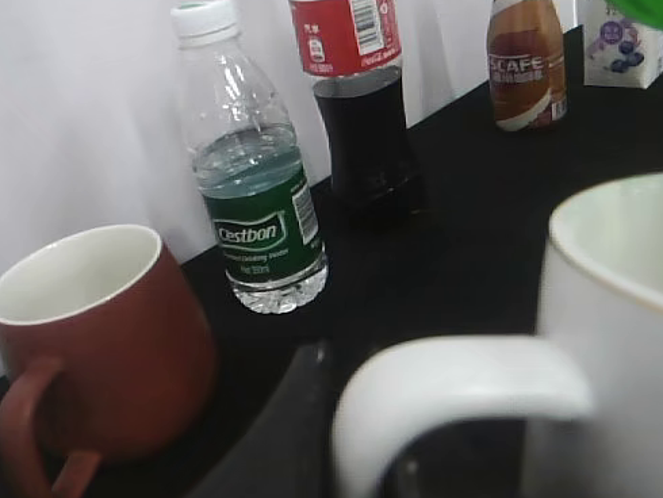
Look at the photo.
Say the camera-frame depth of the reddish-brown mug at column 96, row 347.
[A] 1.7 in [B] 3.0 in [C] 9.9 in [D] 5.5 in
[C]
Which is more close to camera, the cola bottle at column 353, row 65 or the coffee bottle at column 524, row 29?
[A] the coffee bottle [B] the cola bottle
[B]
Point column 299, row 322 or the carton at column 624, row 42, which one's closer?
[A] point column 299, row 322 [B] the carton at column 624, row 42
[A]
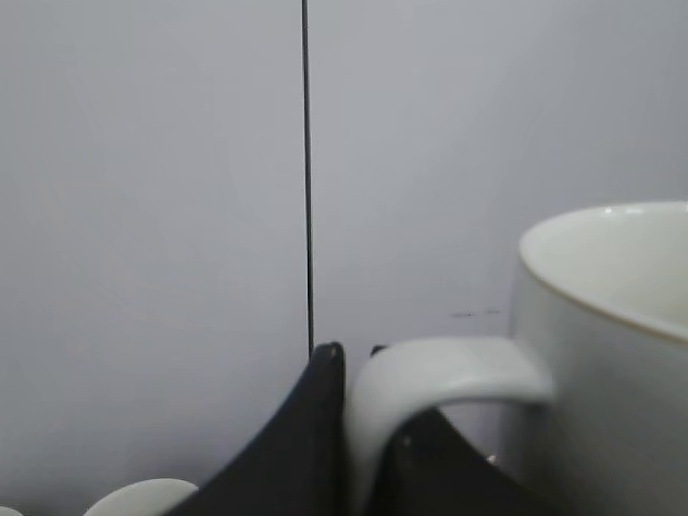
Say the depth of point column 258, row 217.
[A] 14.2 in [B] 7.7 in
[A]
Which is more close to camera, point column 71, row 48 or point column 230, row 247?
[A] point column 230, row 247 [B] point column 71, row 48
[B]
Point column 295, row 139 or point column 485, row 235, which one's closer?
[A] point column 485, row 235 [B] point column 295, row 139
[B]
